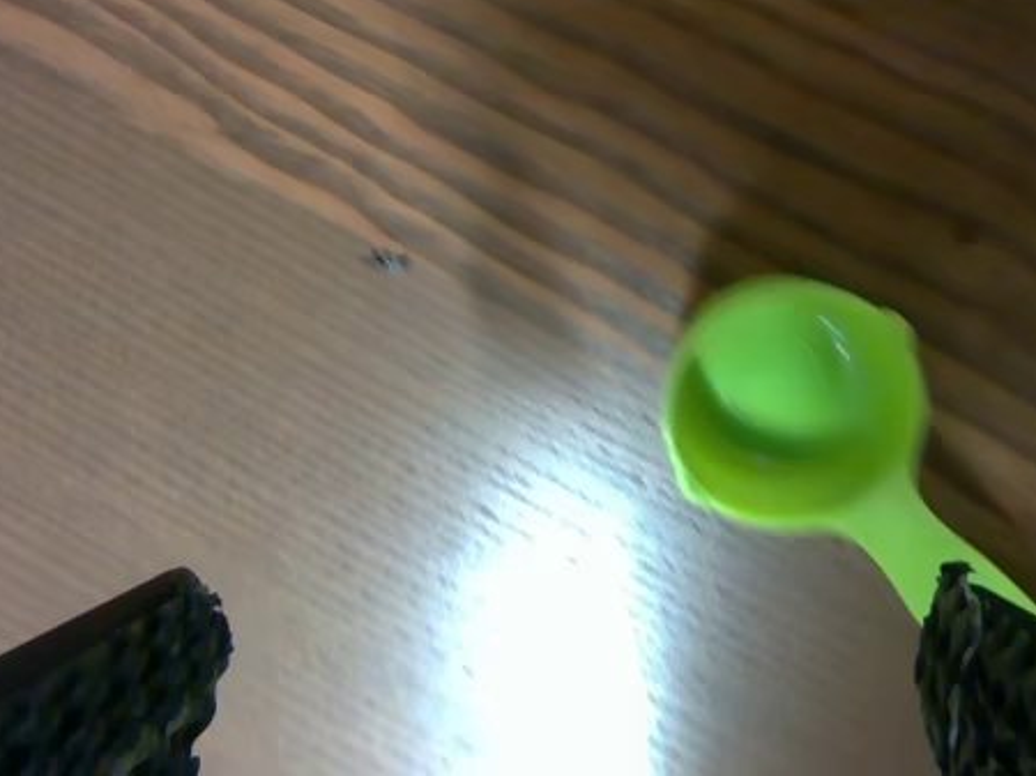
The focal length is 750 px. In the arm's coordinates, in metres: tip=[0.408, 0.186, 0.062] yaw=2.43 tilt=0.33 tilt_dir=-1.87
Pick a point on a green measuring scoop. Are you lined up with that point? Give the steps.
Green measuring scoop: pixel (795, 388)
Going straight down, the gripper lands at: (618, 470)
Gap right in the image ~ 0.034 m
Gap up in the image ~ 0.023 m
Image right, in the arm's axes = (cos(yaw), sin(yaw)) = (cos(2.43), sin(2.43)) = (-0.757, 0.653)
Image up, in the arm's axes = (-sin(yaw), cos(yaw)) = (-0.653, -0.757)
Move = gap right * image right + gap up * image up = 0.034 * (-0.757, 0.653) + 0.023 * (-0.653, -0.757) = (-0.041, 0.005) m
New position = tip + move = (0.408, 0.186) + (-0.041, 0.005) = (0.367, 0.191) m
Distance to move = sqrt((-0.041)**2 + 0.005**2) = 0.041 m
Lined up (within 0.02 m)? 0.041 >= 0.02, so no
